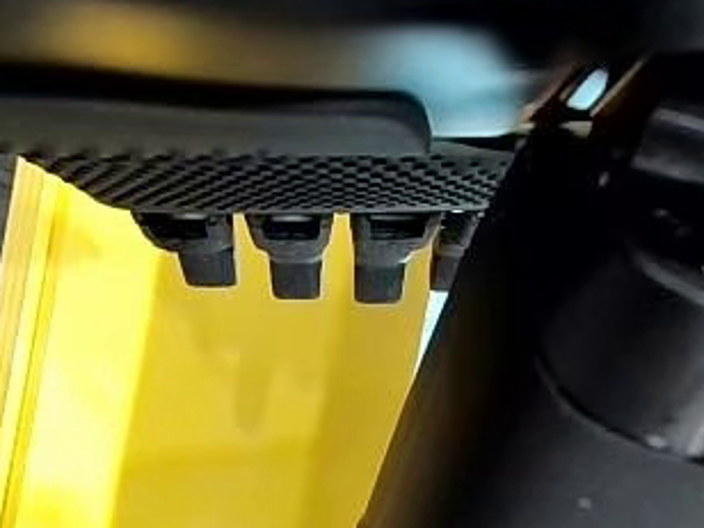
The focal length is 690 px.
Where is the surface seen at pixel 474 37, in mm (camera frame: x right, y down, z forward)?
(10, -18, 59)

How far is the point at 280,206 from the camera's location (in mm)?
110

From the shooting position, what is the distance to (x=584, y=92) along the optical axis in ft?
0.222

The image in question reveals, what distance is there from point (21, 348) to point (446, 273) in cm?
44.9

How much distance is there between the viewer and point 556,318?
70 mm

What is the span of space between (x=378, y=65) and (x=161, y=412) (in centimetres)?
54.8

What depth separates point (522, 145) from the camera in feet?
0.264

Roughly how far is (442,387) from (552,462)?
0.66 inches

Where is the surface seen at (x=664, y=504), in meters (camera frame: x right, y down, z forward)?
(0.034, 0.026, 0.072)

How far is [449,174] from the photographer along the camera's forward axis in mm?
96

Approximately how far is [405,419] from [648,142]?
0.048 m

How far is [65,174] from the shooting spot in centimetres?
9.1

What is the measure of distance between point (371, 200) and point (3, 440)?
519mm

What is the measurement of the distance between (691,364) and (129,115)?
5.9 cm

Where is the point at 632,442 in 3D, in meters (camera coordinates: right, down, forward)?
(0.029, 0.018, 0.070)

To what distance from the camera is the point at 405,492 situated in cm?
9.2

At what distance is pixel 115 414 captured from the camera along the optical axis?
540 millimetres

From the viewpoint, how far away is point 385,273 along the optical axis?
7.22 inches
